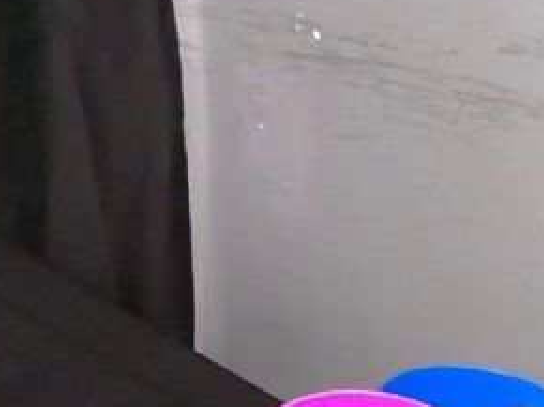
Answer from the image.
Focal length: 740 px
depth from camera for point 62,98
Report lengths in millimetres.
850 millimetres

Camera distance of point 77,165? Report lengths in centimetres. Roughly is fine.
88 centimetres

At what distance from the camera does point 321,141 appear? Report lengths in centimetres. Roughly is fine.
81 centimetres

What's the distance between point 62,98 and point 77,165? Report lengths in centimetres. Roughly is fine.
8 centimetres

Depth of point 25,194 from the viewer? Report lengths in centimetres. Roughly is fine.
87 centimetres

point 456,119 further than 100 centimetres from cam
No

